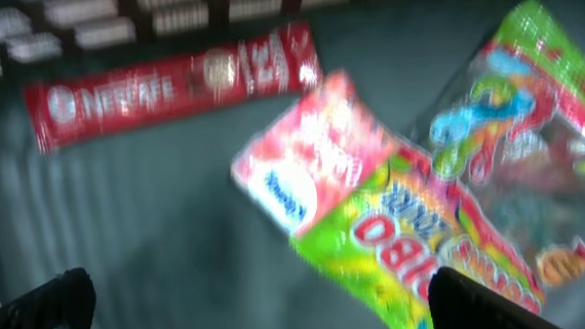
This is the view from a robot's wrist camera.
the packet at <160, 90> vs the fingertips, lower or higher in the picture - higher
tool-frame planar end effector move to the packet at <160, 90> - 54 mm left and 32 mm up
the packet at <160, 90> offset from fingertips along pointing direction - 103 mm
